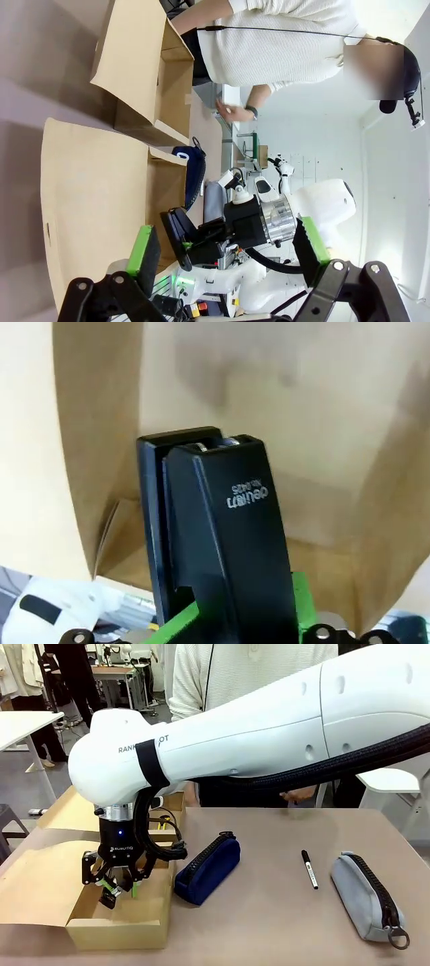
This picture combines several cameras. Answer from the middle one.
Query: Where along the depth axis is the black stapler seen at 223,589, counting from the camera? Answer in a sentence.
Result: It's roughly 10.0 centimeters from the lens.
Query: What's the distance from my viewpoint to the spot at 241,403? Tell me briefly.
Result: Looks like 20.1 centimeters.
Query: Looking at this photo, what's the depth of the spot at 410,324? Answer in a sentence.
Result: It's 14.6 centimeters away.
